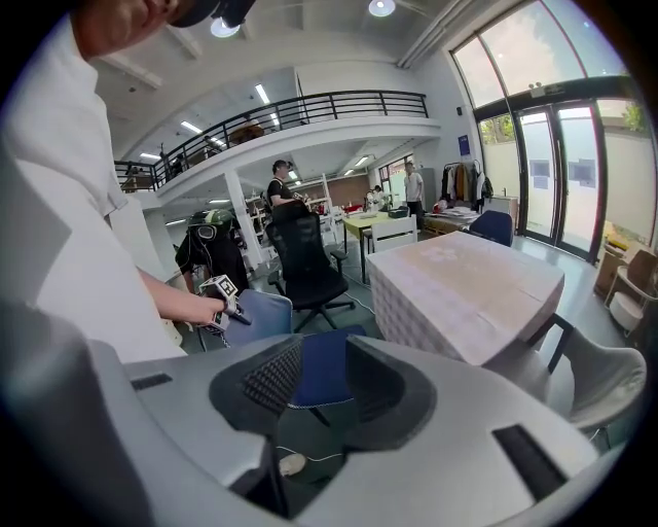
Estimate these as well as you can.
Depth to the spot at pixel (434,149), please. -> 323.6 centimeters
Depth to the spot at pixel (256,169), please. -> 376.5 centimeters
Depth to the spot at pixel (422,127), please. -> 279.4 centimeters
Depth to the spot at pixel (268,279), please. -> 115.7 centimeters
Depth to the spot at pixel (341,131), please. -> 278.0 centimeters
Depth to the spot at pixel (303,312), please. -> 168.7 centimeters
